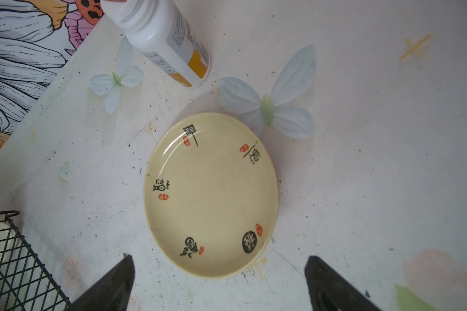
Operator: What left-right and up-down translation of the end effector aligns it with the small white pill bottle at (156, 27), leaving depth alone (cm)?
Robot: Left by 4.9 cm, then up by 11.7 cm.
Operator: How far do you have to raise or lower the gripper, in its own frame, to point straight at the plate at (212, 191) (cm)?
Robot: Down by 2.2 cm.
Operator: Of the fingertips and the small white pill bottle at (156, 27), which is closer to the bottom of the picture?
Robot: The fingertips.
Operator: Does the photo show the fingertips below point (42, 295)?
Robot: No.
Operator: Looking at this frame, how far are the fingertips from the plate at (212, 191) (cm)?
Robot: About 10.1 cm.
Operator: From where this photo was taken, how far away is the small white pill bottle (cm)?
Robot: About 14.1 cm.
